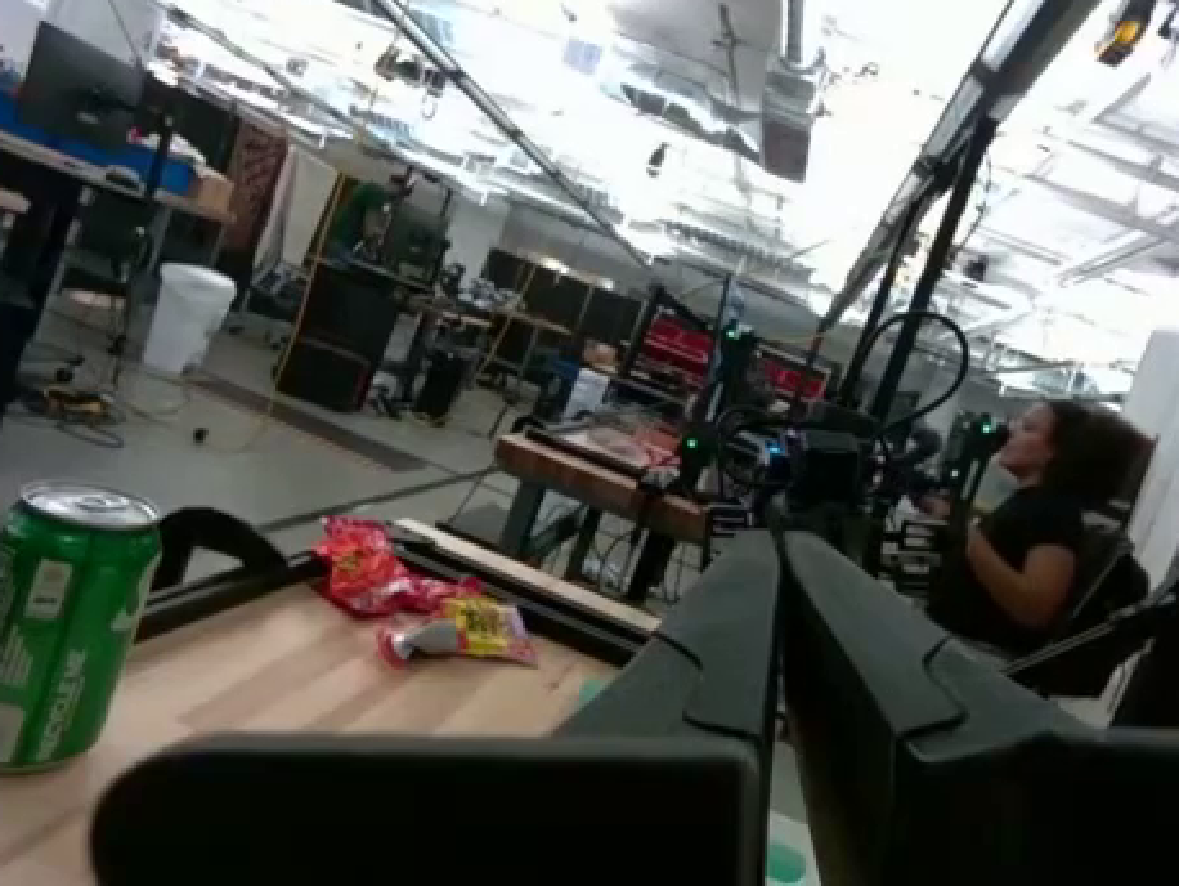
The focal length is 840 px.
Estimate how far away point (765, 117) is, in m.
5.06
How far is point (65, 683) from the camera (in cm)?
37.1
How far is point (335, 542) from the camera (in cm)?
73.8
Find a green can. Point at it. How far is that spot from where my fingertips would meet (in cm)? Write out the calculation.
Where the fingertips would meet: at (785, 575), depth ≈ 11.0 cm
Green can: at (52, 614), depth ≈ 36.0 cm
Forward = object depth - fingertip depth = 36.0 - 11.0 = 25.0 cm
Right of the fingertips ≈ -29.6 cm
Down from the fingertips ≈ 6.1 cm
Straight-line distance = sqrt(forward^2 + right^2 + down^2) = sqrt(25.0^2 + (-29.6)^2 + 6.1^2) = 39.2 cm
